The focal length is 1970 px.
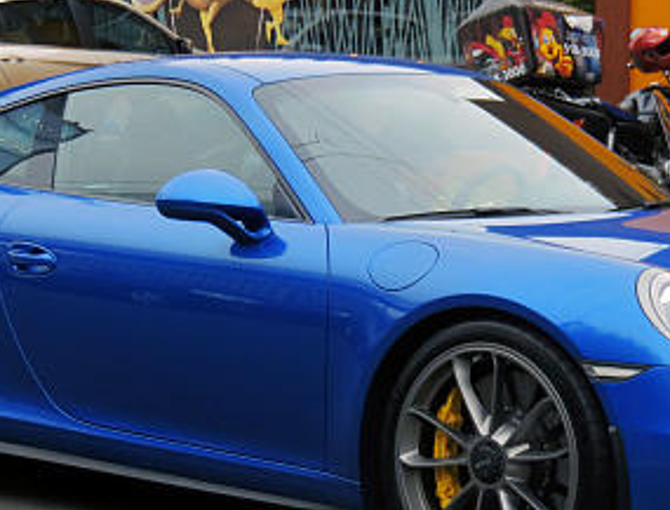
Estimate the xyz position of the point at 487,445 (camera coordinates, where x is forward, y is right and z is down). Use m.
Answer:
(4.59, 0.35, 0.44)

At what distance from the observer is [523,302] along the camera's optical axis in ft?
14.9

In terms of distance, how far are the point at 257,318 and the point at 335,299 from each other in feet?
0.82

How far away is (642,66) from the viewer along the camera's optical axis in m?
11.6

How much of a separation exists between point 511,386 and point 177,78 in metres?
1.58

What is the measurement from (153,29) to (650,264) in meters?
10.4

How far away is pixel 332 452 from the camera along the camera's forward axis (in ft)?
16.2

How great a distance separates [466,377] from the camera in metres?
4.66

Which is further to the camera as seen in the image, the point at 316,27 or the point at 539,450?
the point at 316,27

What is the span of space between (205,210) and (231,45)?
1371 cm

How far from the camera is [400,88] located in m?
5.72

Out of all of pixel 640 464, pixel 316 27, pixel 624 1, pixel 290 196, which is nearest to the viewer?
pixel 640 464

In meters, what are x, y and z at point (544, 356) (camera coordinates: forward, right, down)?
(4.49, 0.48, 0.23)

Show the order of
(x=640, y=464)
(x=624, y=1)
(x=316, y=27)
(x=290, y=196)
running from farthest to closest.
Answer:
(x=316, y=27), (x=624, y=1), (x=290, y=196), (x=640, y=464)

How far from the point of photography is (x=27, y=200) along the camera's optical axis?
18.9 ft

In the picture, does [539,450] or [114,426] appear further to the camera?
[114,426]

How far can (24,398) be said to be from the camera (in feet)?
18.6

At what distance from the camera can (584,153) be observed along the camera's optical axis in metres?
5.86

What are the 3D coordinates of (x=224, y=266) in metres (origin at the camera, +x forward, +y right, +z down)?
(5.13, -0.28, 0.03)

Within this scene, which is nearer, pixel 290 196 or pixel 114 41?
pixel 290 196

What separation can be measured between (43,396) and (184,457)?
22.0 inches

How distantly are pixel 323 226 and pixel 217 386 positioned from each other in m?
0.51

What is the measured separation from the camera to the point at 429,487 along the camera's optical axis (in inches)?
188
